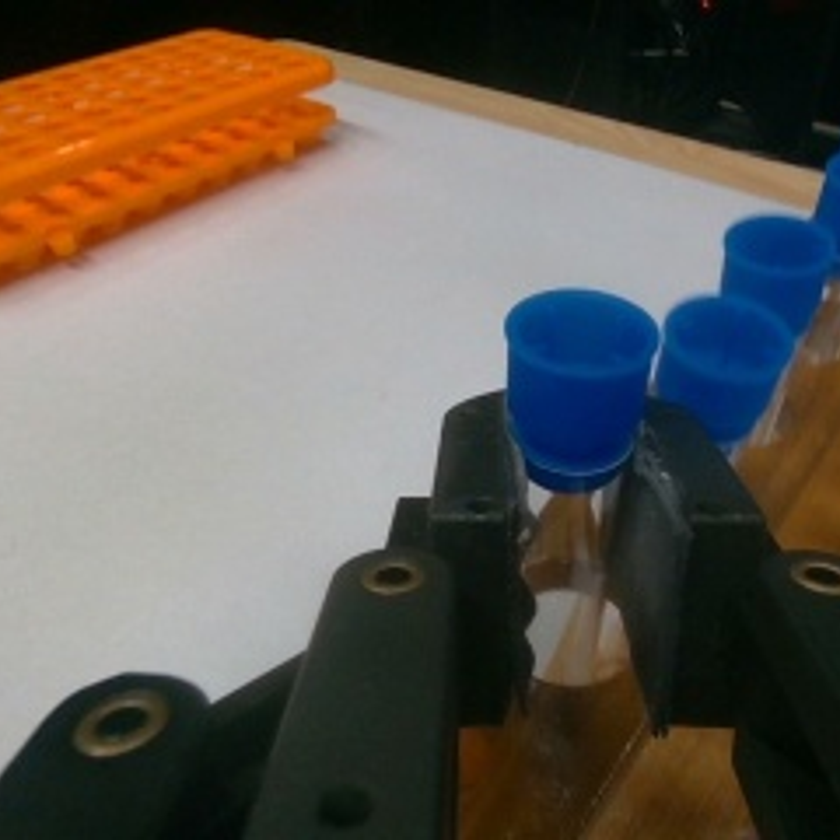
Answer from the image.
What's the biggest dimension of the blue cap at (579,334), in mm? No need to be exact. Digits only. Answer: 22
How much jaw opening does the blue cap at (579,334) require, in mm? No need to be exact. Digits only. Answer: 14
